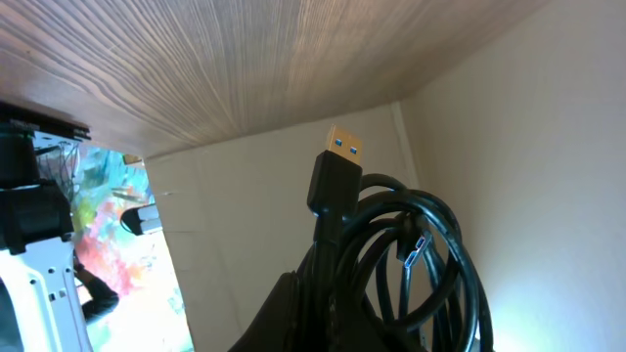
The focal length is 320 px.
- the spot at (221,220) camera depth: 92 centimeters.
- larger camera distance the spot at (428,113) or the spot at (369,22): The spot at (428,113).
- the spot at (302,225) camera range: 96 centimeters.
